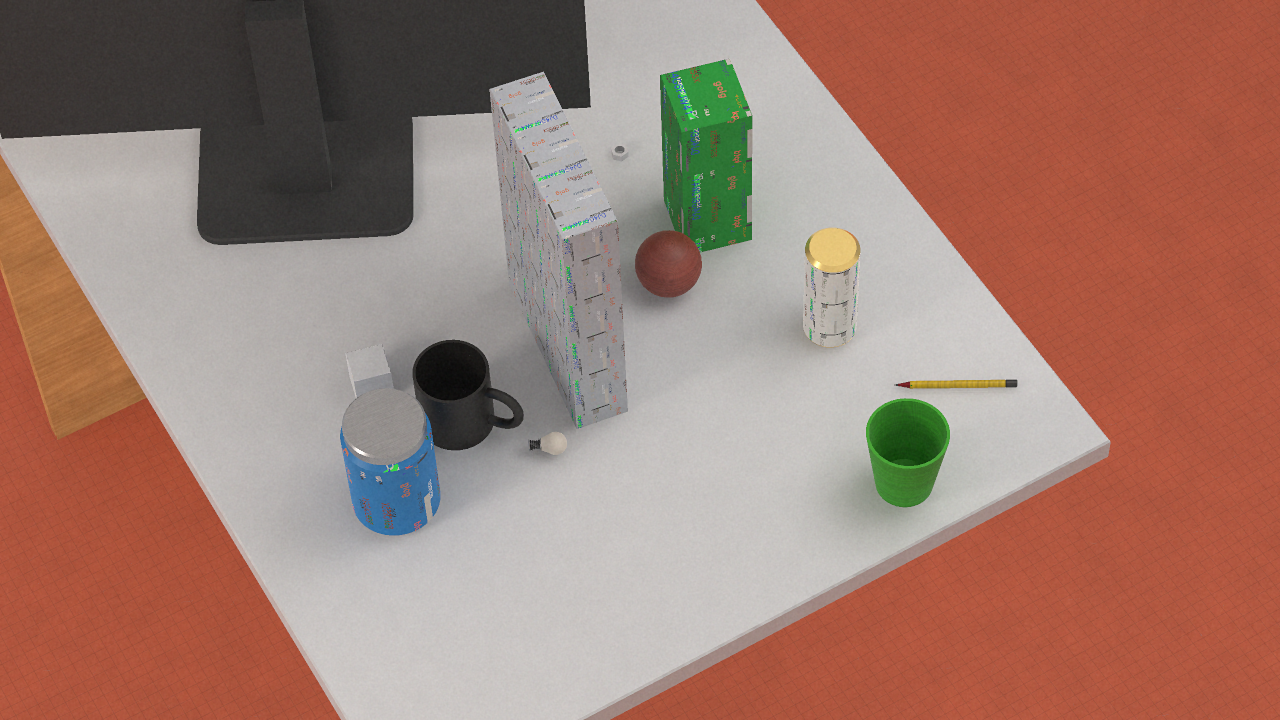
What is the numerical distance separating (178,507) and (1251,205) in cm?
142.7

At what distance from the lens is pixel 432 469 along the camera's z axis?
3.041 m

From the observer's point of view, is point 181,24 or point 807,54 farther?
point 807,54

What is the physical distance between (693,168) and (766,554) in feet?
1.264

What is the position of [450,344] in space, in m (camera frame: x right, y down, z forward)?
(-0.182, -0.015, 3.116)

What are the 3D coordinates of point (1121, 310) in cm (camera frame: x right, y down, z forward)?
(61.0, -6.3, 411.3)

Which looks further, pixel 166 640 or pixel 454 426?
pixel 166 640

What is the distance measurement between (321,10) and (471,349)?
1.170 ft

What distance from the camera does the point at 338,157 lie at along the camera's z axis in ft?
10.946

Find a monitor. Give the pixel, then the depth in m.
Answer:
(282,92), 3.178 m

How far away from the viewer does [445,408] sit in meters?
3.081

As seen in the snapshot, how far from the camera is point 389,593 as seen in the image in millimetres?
3052

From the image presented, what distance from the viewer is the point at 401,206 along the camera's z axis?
3298 millimetres

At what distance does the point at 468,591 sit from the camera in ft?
10.009

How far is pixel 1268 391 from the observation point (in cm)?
403.8

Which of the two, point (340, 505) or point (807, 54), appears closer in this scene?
point (340, 505)

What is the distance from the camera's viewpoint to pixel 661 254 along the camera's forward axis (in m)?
3.188

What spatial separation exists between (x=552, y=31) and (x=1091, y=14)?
1.421 meters

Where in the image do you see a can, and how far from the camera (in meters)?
(831, 287), 3.110 meters
